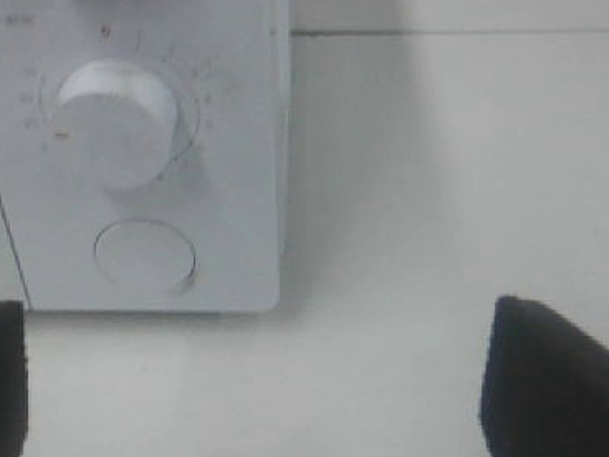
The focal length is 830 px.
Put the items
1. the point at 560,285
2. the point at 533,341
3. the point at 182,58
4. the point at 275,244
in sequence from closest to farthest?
the point at 533,341 < the point at 182,58 < the point at 275,244 < the point at 560,285

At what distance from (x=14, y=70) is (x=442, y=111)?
24.9 cm

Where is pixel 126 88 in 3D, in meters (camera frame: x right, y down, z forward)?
(-0.049, -0.039, 0.224)

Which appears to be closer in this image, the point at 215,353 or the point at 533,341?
the point at 533,341

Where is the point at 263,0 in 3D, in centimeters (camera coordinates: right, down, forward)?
(-1.1, -6.2, 22.0)

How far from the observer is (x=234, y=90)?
0.783 ft

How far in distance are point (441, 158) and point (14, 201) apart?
0.209 metres

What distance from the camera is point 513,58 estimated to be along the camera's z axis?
0.464 metres

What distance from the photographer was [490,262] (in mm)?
349

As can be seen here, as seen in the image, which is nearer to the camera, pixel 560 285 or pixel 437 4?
pixel 560 285

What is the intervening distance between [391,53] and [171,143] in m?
0.260

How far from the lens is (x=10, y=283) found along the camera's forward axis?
0.292 meters

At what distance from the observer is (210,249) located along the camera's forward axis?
0.924 ft

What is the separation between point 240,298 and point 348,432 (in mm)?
58

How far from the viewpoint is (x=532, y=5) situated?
1.652 ft

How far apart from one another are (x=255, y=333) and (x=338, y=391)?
39 millimetres

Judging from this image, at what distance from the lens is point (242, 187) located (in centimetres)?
26.4

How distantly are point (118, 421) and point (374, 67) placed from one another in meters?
0.251

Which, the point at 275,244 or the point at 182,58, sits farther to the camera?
the point at 275,244

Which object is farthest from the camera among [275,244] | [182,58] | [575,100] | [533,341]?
[575,100]

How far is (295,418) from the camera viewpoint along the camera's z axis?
0.962ft

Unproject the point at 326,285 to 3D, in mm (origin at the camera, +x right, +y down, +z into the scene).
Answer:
(9, 23, 338)

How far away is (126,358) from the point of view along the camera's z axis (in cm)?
30.9
